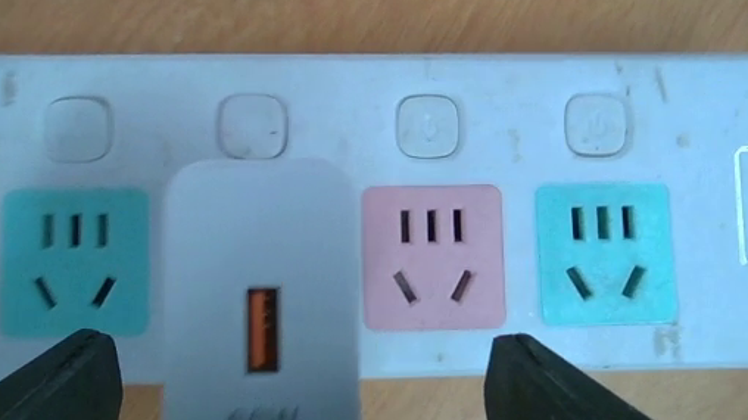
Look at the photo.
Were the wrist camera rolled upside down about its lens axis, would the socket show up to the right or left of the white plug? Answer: left
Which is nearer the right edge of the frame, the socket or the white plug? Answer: the socket
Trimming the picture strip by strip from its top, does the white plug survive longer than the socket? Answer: yes
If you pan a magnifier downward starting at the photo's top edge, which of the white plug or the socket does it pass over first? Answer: the socket
